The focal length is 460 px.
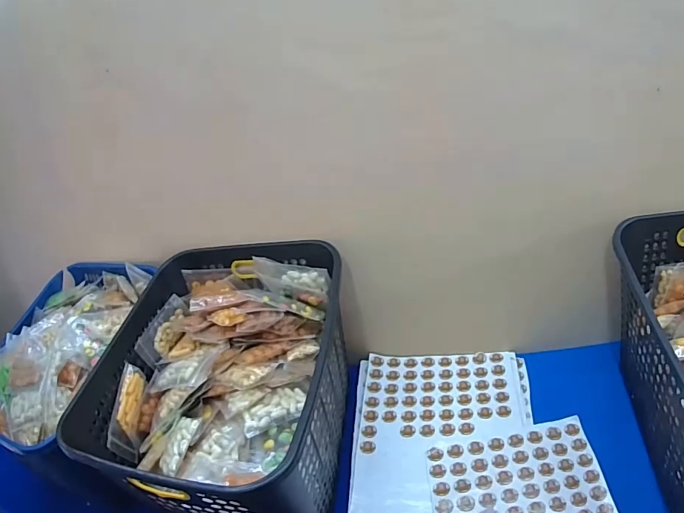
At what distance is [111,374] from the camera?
2.569ft

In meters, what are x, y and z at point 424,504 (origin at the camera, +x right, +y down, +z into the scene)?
(0.121, 0.444, 0.718)

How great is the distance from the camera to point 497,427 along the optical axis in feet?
2.703

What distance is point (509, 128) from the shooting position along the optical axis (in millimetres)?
717

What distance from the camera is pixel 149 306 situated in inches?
36.11

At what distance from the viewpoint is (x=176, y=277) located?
970 millimetres

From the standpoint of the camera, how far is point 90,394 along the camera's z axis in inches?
28.58

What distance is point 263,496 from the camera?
1.697ft

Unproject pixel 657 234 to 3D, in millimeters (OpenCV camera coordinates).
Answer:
(612, -32, 736)

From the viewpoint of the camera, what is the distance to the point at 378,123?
0.778 metres

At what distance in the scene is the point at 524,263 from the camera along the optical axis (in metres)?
0.845

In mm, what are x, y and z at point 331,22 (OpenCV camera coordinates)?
(-35, -391, 702)

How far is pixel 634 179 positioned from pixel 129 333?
1.020m
